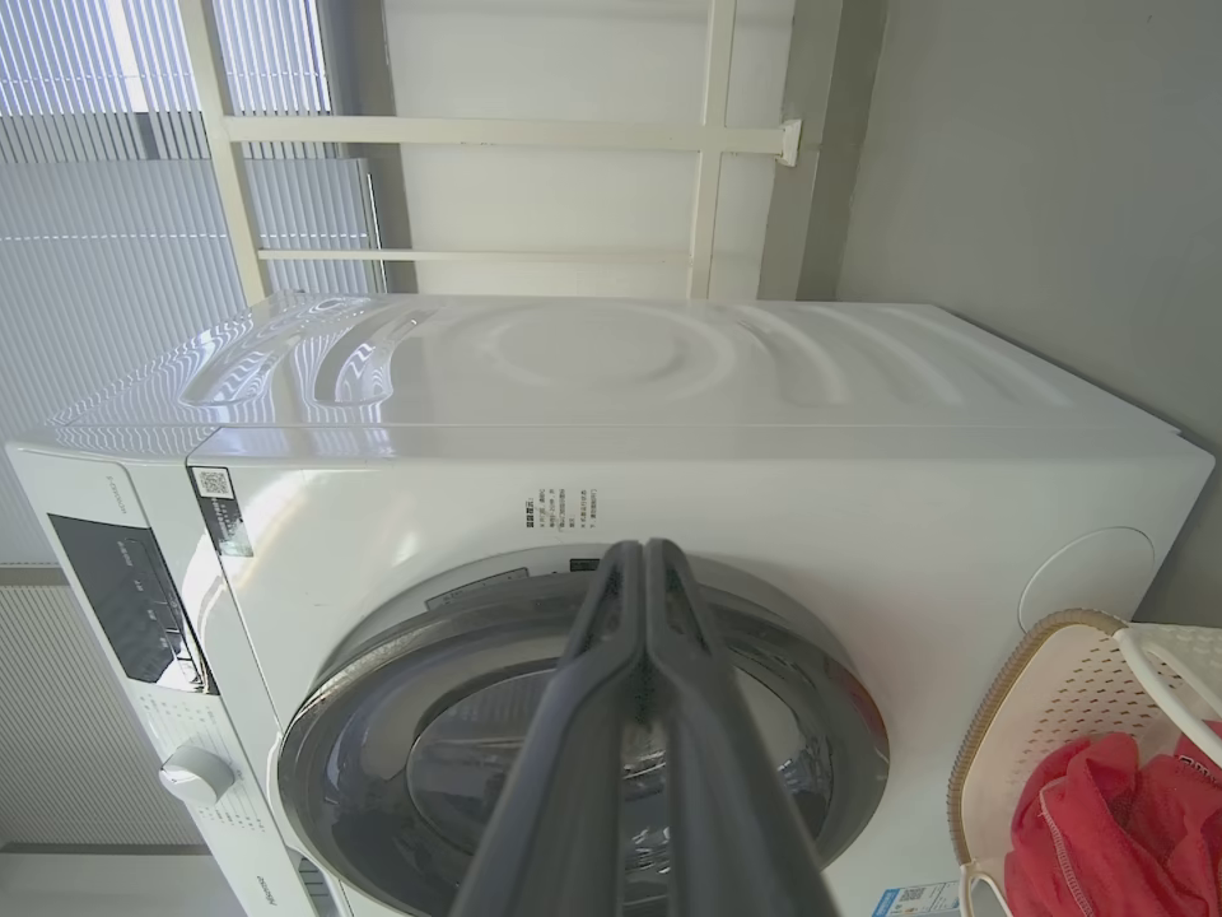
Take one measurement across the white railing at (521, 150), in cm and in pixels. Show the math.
Real span ≈ 91.0 cm
Edge pixels: (210, 150), (797, 150)
Span in pixels = 797 − 210 = 587 px
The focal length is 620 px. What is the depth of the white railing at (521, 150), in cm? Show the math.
Depth = focal length × real span ÷ span in pixels = 620 × 91.0 ÷ 587 = 96.1 cm
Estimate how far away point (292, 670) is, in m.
0.43
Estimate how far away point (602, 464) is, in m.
0.37
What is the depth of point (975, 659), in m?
0.47
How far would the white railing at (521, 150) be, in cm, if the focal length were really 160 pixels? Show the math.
Depth = focal length × real span ÷ span in pixels = 160 × 91.0 ÷ 587 = 24.8 cm
